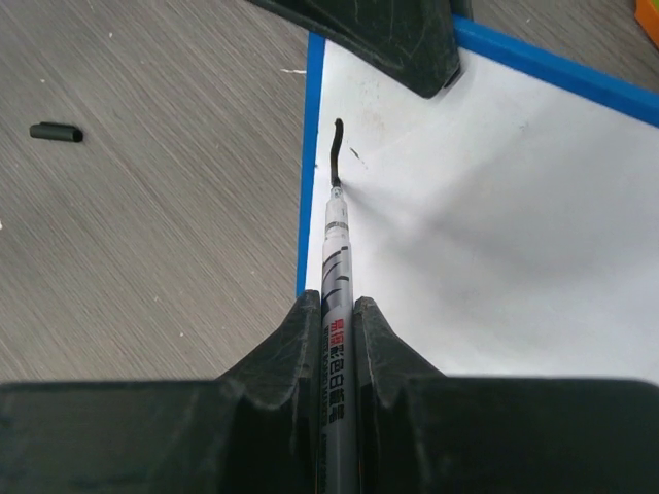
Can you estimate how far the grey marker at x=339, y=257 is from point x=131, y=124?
Just about 27.8 cm.
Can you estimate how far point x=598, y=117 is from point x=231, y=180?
Just about 26.3 cm.
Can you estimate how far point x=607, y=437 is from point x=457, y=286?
Just about 17.7 cm.
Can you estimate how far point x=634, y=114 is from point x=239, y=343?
Just about 29.0 cm.
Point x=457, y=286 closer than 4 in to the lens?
nope
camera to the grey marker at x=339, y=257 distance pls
About 14.7 cm from the camera.
